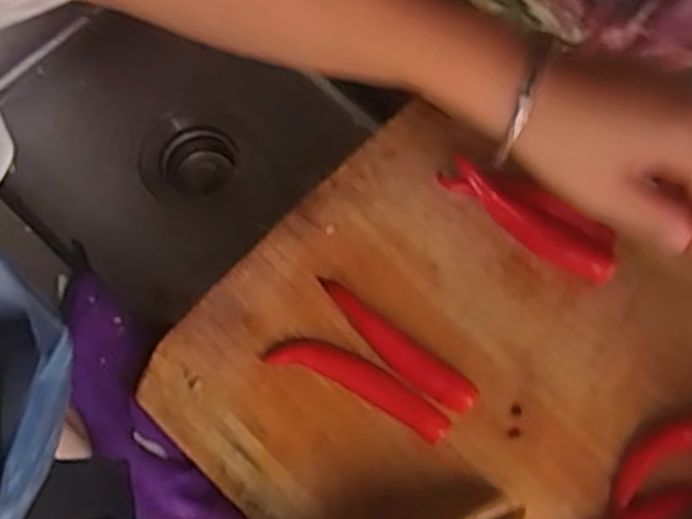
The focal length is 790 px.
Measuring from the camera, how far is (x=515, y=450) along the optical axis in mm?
463

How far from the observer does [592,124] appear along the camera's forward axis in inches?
13.01

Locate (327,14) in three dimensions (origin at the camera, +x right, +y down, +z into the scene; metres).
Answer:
(-0.008, -0.106, 0.340)

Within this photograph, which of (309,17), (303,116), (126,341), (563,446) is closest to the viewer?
(309,17)

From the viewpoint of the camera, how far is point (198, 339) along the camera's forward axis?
486 millimetres

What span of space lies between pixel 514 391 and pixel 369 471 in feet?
0.328

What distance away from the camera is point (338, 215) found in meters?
0.510

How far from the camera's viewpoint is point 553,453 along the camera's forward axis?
1.514ft

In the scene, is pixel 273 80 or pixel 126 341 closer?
pixel 126 341

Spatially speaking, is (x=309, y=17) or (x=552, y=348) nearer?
(x=309, y=17)

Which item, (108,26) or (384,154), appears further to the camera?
(108,26)

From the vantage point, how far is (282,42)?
355 millimetres

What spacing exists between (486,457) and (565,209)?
0.164m

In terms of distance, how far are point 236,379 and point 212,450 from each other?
44 mm

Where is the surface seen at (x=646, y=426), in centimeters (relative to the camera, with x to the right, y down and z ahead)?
(18.0, 10.0, 46.4)

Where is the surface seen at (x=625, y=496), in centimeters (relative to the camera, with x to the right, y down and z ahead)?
(16.2, 13.7, 44.9)

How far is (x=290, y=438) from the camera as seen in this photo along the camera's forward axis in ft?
1.545

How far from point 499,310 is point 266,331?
145mm

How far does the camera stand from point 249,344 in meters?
0.486

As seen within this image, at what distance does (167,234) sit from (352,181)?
28.9 centimetres

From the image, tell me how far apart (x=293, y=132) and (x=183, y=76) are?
128mm

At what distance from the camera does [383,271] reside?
0.497 meters

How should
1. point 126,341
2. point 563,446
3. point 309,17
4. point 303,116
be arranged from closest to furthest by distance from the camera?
1. point 309,17
2. point 563,446
3. point 126,341
4. point 303,116
